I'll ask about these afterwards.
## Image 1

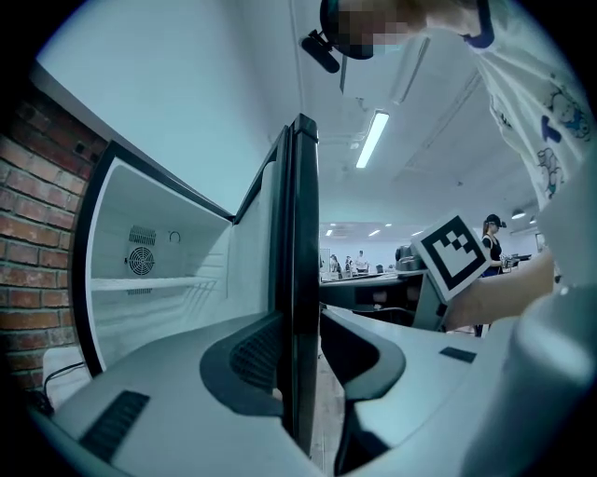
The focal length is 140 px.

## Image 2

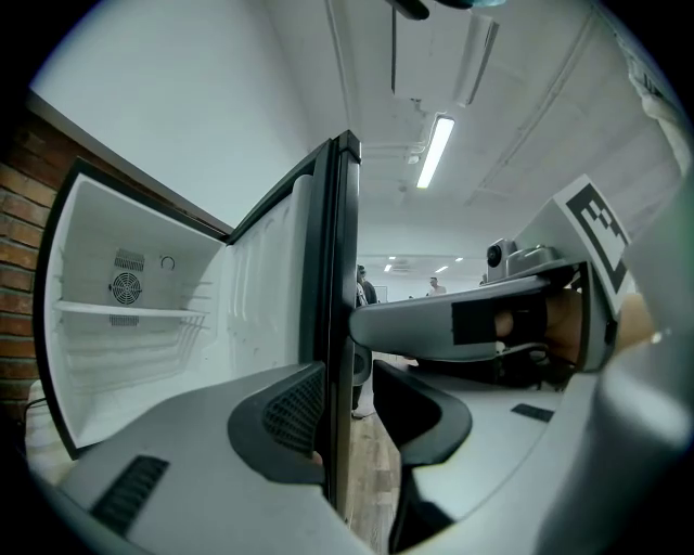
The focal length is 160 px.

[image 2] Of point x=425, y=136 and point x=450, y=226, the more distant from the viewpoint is point x=450, y=226.
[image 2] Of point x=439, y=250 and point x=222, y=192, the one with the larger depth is point x=439, y=250.
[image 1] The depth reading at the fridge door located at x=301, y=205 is 10.0 centimeters.
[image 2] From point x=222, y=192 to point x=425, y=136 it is 192.2 centimeters.
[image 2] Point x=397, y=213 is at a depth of 318.6 centimeters.
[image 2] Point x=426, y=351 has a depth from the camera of 6.9 centimeters.
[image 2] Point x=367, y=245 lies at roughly 337.0 centimeters from the camera.
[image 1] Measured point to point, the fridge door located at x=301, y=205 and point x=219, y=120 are 110.3 centimeters apart.
